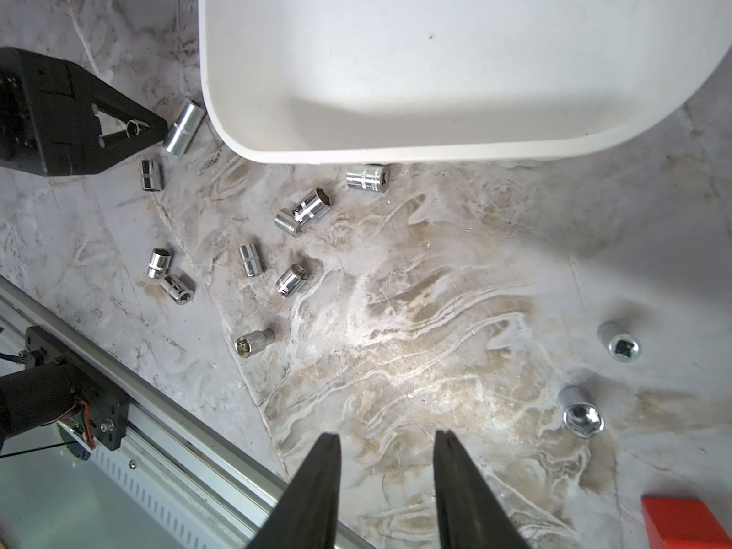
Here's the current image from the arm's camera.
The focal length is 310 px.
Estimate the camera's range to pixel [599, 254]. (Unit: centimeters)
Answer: 16.5
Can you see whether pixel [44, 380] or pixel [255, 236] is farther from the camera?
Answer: pixel [44, 380]
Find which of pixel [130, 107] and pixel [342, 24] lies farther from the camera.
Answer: pixel [130, 107]
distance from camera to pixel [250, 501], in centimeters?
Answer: 30.7
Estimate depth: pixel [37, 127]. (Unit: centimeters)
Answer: 20.0
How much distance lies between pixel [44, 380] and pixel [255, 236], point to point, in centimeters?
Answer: 32.5
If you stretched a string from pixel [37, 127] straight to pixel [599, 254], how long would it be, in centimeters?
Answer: 33.9
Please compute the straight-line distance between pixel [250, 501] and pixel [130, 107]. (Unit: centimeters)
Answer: 33.9
